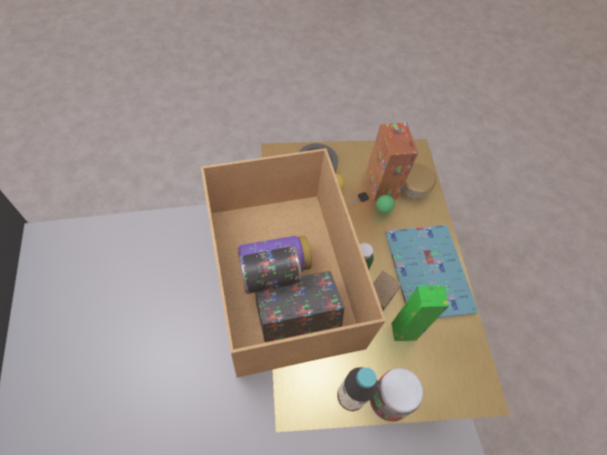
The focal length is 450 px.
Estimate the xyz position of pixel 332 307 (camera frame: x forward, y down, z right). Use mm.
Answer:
(855, 150, 55)

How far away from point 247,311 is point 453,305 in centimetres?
42.9

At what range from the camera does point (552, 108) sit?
255.2cm

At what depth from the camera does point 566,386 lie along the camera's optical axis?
69.37 inches

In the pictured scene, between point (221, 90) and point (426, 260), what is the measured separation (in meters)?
1.800

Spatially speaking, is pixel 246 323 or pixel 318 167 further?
pixel 318 167

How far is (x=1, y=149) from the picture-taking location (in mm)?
2141

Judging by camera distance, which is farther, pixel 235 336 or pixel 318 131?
pixel 318 131

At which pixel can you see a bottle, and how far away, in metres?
(357, 388), 0.742 metres

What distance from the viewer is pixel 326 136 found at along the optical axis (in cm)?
232.9

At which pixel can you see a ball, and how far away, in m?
[386, 204], 1.045 m

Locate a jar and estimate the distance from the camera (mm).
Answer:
(396, 394), 771 mm

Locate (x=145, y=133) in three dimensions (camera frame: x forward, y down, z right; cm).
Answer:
(225.7, -47.4, -79.3)

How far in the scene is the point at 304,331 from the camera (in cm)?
88.0

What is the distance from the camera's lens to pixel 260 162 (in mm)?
927

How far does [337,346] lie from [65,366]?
20.30 inches

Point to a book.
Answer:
(431, 265)

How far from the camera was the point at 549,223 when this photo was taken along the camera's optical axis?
84.64 inches

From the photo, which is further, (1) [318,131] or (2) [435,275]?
(1) [318,131]

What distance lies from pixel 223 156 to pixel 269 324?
1515 mm

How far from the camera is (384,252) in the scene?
1.025 meters
